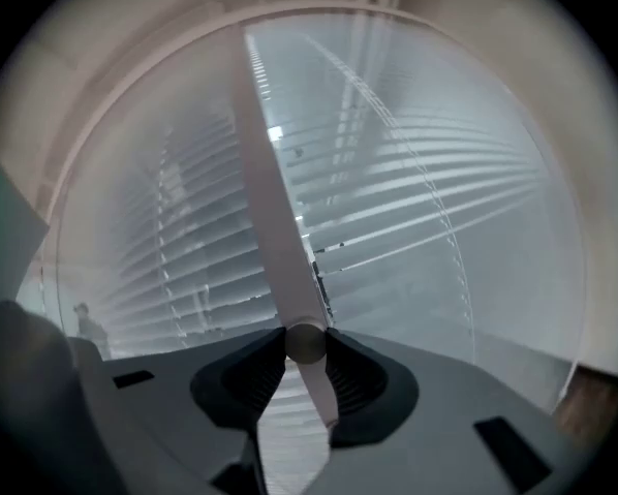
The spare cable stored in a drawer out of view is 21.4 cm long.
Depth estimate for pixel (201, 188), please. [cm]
14.3 cm

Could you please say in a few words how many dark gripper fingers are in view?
Two dark fingers.

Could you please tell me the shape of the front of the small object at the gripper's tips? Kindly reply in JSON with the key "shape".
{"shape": "round"}

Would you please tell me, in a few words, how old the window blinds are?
Sorry, I can't tell their age.

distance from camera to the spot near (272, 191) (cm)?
11.1 cm

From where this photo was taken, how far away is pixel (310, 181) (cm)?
13.6 cm

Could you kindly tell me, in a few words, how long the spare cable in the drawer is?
21.4 cm long.

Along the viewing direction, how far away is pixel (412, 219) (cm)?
12.8 cm

